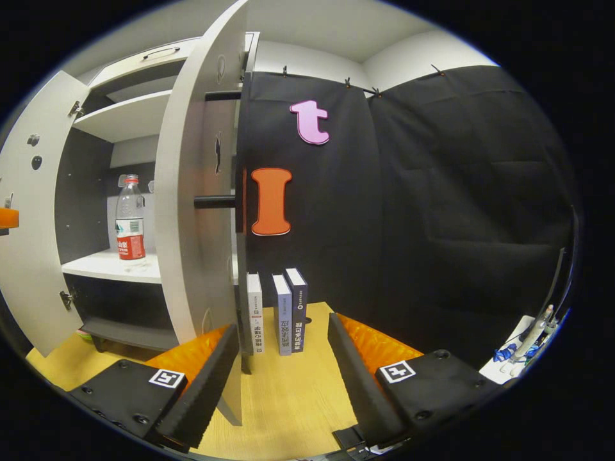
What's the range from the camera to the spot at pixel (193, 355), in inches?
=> 3
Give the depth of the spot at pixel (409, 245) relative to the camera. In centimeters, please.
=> 87
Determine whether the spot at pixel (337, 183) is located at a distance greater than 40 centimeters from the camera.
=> yes
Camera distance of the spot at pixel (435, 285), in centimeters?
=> 74
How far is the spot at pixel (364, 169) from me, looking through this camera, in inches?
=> 38
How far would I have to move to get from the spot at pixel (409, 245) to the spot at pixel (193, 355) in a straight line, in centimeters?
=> 96
